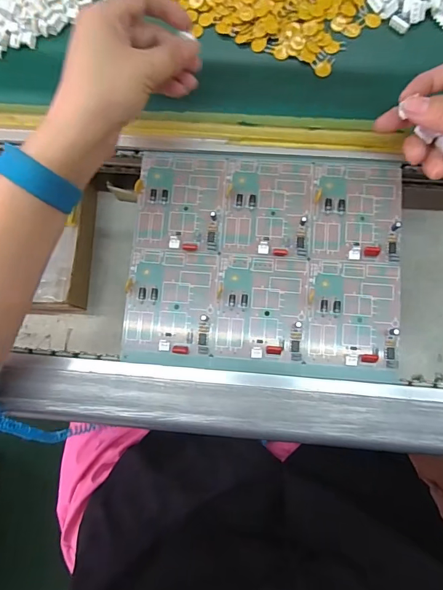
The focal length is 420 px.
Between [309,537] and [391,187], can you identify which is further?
[391,187]

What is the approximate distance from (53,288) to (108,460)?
188 mm

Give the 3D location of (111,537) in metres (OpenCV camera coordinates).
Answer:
(-0.098, 0.218, 0.381)

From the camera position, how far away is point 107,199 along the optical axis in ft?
1.538

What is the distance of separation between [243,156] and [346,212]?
99 mm

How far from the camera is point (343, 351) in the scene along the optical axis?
333 mm

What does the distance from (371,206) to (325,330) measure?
0.110 metres

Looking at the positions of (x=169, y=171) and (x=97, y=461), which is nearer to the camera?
(x=169, y=171)

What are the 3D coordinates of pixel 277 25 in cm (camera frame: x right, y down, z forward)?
(4.7, -22.7, 35.7)

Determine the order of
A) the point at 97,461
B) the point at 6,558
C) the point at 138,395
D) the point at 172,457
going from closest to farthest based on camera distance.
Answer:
the point at 138,395 → the point at 172,457 → the point at 97,461 → the point at 6,558

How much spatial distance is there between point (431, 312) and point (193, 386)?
267 millimetres

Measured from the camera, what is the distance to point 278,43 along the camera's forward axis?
0.360m

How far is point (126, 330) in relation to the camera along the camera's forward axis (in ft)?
1.125

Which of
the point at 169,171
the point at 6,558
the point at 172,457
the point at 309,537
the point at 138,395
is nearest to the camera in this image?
the point at 309,537

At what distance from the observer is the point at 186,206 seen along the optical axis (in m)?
0.358

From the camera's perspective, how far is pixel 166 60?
0.284 m

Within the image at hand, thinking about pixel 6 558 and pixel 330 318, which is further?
pixel 6 558

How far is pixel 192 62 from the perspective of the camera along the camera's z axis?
0.308 metres

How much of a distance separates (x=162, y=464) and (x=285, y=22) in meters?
0.411

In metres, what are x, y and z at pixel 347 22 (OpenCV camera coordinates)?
(0.108, -0.233, 0.363)

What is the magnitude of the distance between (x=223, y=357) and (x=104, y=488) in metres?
0.210

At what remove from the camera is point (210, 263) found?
349 mm

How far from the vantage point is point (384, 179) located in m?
0.355
